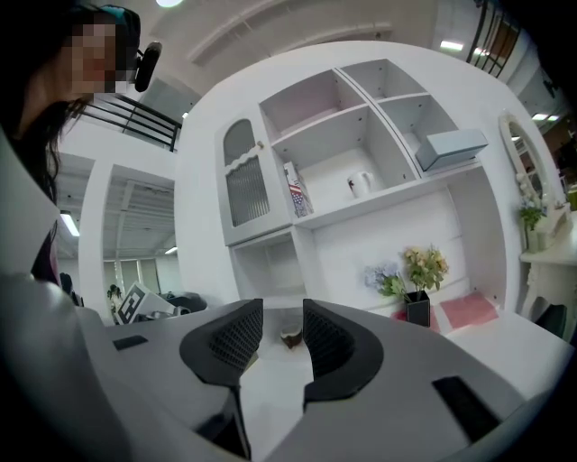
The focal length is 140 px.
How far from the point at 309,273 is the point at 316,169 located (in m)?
0.515

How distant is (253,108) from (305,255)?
0.719 m

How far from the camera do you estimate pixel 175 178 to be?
1433 millimetres

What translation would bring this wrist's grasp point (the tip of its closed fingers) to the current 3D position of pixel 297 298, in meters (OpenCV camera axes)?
(0.046, 0.198, 0.362)

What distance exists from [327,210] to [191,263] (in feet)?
4.242

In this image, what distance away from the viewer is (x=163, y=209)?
7.086 feet

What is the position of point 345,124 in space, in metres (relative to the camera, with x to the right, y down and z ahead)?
(0.229, -0.406, 0.423)

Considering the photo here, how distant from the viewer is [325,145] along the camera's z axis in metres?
0.531

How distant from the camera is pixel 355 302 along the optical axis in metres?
0.544

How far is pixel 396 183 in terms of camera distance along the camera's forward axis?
0.414 metres

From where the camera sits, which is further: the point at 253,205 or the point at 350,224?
the point at 350,224

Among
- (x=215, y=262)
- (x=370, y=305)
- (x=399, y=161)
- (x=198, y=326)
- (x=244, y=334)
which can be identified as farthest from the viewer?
(x=215, y=262)

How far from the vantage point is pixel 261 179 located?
47.9 cm

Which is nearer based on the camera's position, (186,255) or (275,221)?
(275,221)

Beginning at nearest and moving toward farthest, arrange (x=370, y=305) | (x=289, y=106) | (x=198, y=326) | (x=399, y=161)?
(x=198, y=326)
(x=399, y=161)
(x=370, y=305)
(x=289, y=106)

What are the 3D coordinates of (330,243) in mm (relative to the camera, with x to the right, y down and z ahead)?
(206, 61, 616)

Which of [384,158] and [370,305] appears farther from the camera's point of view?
[370,305]

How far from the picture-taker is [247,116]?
53.5 centimetres

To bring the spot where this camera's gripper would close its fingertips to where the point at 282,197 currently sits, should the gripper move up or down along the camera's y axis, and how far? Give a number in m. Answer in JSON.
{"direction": "up", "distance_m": 0.160}

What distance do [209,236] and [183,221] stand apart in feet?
1.784

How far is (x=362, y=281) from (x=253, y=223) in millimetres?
531

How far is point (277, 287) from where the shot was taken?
27.64 inches

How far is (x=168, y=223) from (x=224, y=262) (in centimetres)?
318.7

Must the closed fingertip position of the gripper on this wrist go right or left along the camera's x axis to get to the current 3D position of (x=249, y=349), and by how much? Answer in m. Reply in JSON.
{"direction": "left", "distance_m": 0.021}

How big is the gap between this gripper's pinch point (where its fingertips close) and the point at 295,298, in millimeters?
419

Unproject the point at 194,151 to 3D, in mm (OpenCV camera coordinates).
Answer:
(-1045, -897, 1243)

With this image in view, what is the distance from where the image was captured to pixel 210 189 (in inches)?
39.73
